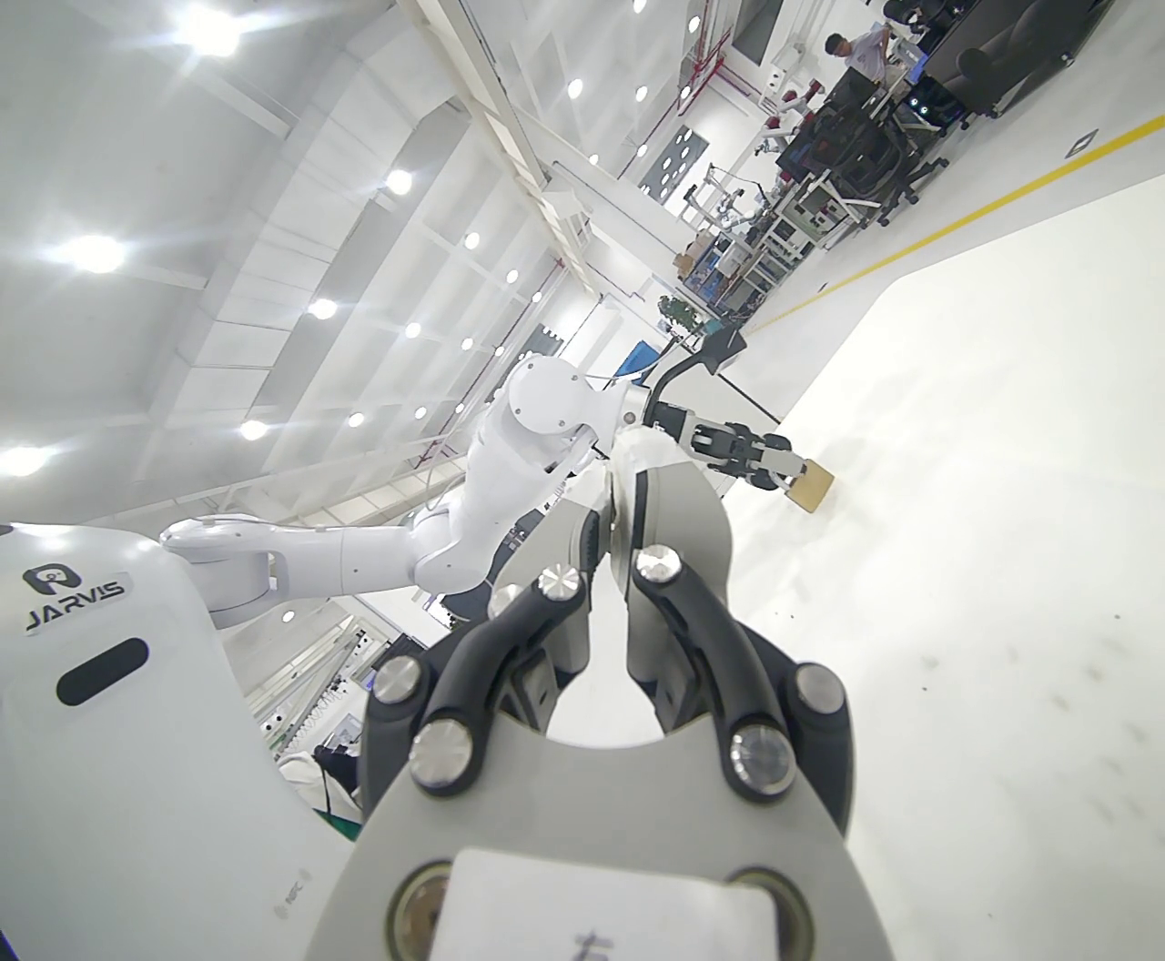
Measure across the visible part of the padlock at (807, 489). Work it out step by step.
Physical size: about 4.4 cm
Opposite edges: (797, 505), (822, 468)
Apparent size = sqrt((822 - 797)^2 + (505 - 468)^2) = 45 px
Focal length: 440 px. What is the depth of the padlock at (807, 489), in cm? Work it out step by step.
Depth = focal length * physical size / apparent size = 440 * 4.4 / 45 = 43.0 cm
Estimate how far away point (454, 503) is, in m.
0.56
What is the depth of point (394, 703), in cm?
7.8
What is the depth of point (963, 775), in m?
0.17
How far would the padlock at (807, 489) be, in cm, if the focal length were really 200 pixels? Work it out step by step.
Depth = focal length * physical size / apparent size = 200 * 4.4 / 45 = 19.6 cm
